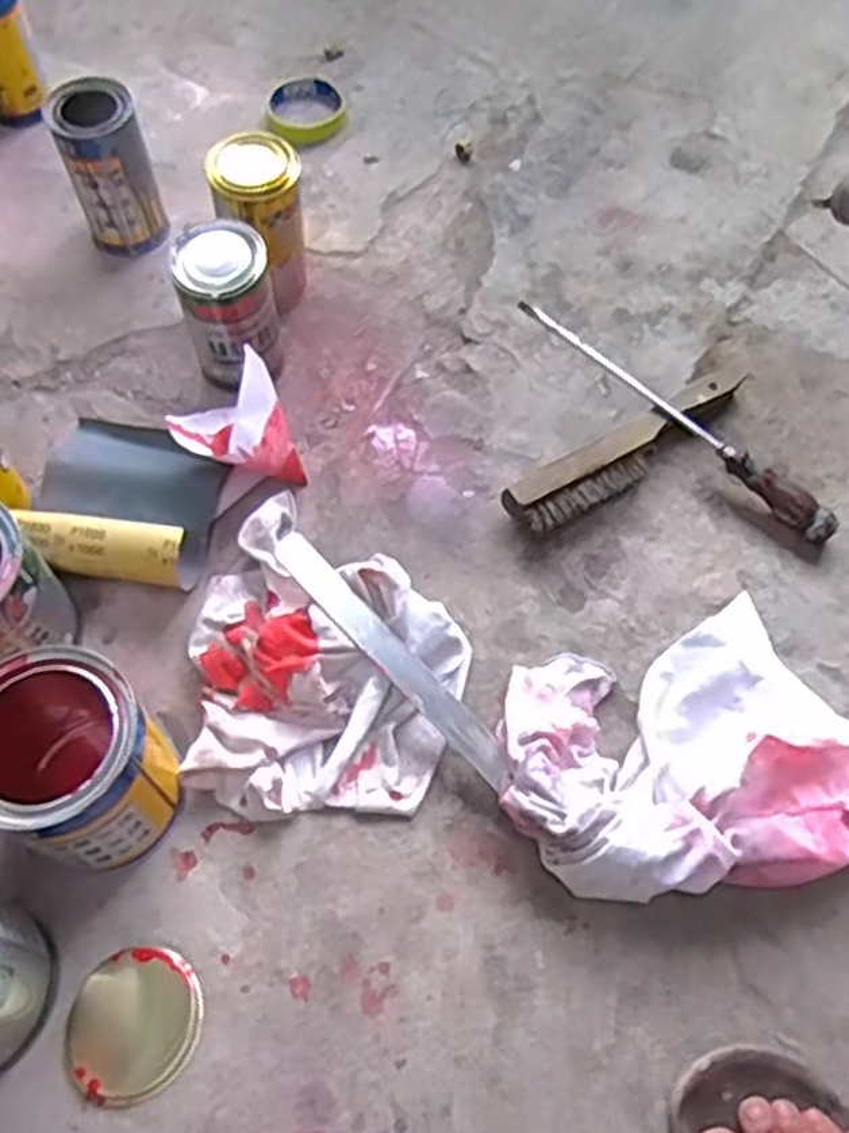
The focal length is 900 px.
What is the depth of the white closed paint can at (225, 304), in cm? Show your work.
Edges: (190, 227), (238, 388)
Physical size across the line of sight ~ 13.6 cm
Apparent size = sqrt((238 - 190)**2 + (388 - 227)**2) = 168 px
Depth = focal length * physical size / apparent size = 900 * 13.6 / 168 = 72.9 cm
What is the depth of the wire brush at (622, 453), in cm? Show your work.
Edges: (504, 510), (745, 377)
Physical size across the line of sight ~ 22.8 cm
Apparent size = sqrt((745 - 504)**2 + (510 - 377)**2) = 275 px
Depth = focal length * physical size / apparent size = 900 * 22.8 / 275 = 74.6 cm
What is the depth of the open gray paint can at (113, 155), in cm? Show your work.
Edges: (76, 78), (146, 253)
Physical size across the line of sight ~ 16.8 cm
Apparent size = sqrt((146 - 76)**2 + (253 - 78)**2) = 188 px
Depth = focal length * physical size / apparent size = 900 * 16.8 / 188 = 80.4 cm
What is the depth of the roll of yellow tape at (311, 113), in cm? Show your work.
Edges: (265, 113), (346, 113)
Physical size across the line of sight ~ 8.4 cm
Apparent size = 346 - 265 = 81 px
Depth = focal length * physical size / apparent size = 900 * 8.4 / 81 = 93.3 cm
